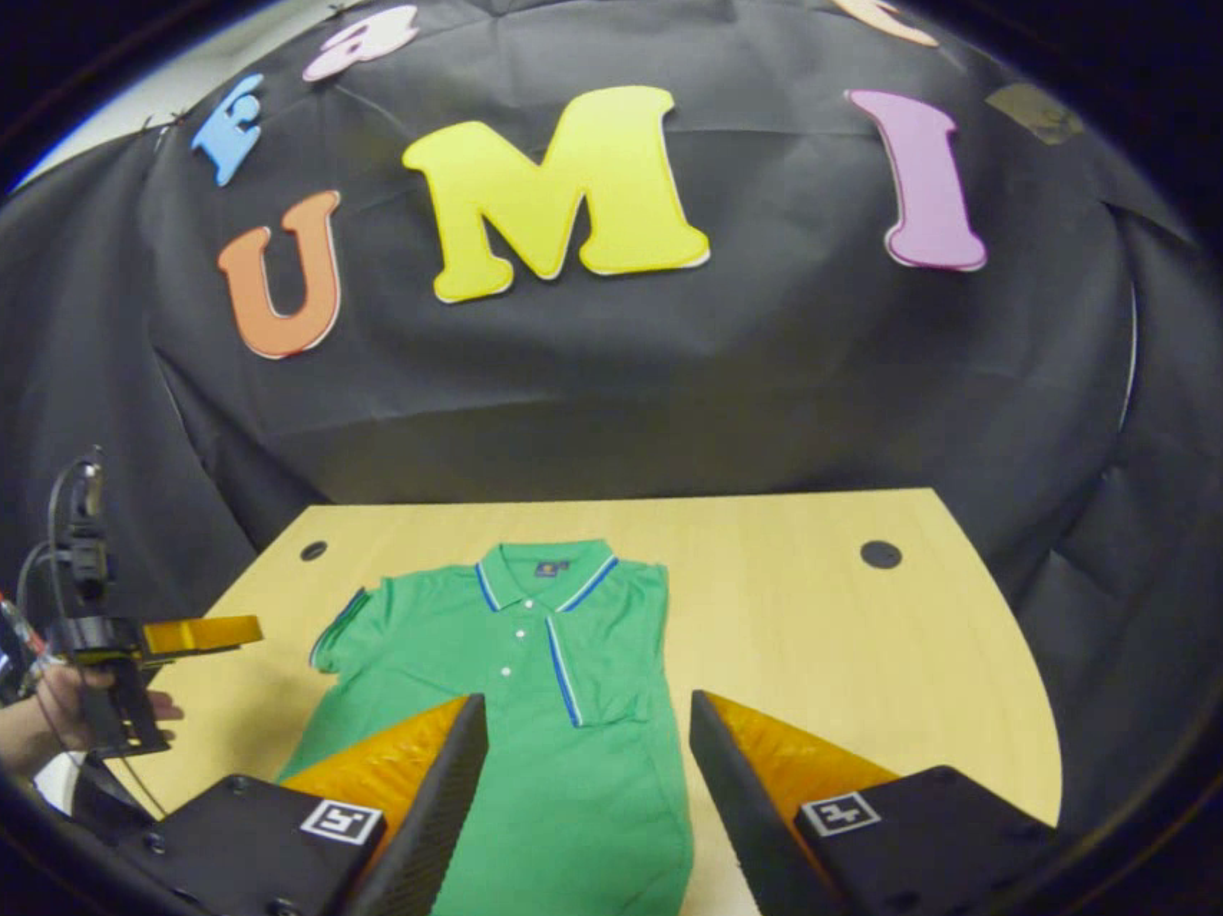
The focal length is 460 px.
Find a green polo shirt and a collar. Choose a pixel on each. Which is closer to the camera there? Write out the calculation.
Green polo shirt: pixel (524, 628), depth ≈ 48.3 cm
Collar: pixel (587, 552), depth ≈ 57.3 cm
Compare the depths: 48.3 < 57.3
Closer: green polo shirt
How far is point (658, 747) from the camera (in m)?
0.33
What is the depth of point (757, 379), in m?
0.51
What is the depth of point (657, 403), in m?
0.56
